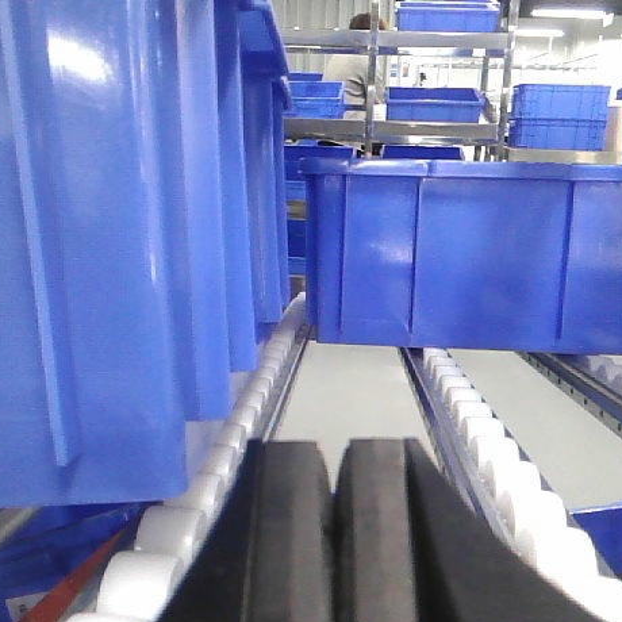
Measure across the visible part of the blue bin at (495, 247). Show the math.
Actual size ≈ 16.8 cm
Edges: (492, 348), (498, 164)
Size in the image = √((498 − 492)² + (348 − 164)²) = 184 px
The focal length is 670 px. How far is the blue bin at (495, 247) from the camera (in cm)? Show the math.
Distance from the camera = focal length × actual size ÷ size in the image = 670 × 16.8 ÷ 184 = 61.2 cm
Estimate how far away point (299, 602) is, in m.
0.074
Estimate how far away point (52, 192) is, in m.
0.202
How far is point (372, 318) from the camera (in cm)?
64.3
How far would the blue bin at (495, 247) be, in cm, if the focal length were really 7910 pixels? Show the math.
Distance from the camera = focal length × actual size ÷ size in the image = 7910 × 16.8 ÷ 184 = 722.2 cm
